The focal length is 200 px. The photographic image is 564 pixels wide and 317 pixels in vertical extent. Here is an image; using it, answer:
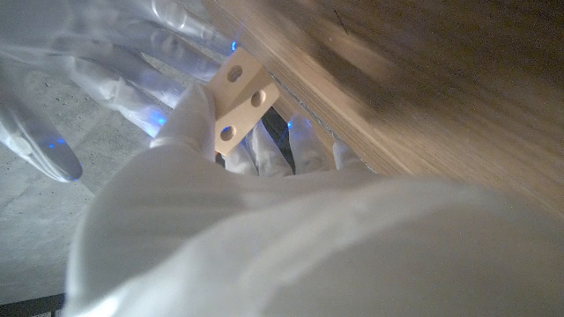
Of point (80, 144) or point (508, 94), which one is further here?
point (80, 144)

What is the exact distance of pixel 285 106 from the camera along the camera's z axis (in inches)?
19.72

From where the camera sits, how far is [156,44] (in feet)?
0.525

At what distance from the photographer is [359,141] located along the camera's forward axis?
256 mm

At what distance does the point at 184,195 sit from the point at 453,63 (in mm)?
133

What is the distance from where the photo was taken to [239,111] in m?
0.116

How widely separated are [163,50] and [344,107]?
7.32 inches

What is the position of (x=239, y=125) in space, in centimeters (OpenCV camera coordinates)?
(-2.3, -2.1, 12.0)

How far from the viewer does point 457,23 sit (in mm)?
87

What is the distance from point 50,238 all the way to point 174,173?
4.117ft

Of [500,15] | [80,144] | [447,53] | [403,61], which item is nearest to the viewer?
[500,15]

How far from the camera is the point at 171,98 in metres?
0.173

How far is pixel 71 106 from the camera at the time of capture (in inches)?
22.80

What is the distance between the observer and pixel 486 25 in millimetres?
80

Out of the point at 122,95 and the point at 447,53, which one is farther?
the point at 122,95

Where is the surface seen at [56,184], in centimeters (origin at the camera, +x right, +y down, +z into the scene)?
(-78.8, 7.0, 70.5)

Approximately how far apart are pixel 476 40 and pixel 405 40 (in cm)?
3.4

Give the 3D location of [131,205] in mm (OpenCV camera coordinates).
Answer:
(-36, 10, 49)

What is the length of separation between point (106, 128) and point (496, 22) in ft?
2.935

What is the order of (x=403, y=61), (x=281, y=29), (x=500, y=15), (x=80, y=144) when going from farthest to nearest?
(x=80, y=144)
(x=281, y=29)
(x=403, y=61)
(x=500, y=15)

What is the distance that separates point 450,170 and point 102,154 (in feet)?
3.162

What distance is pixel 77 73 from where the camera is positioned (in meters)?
0.133

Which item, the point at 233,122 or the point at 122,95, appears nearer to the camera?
the point at 233,122
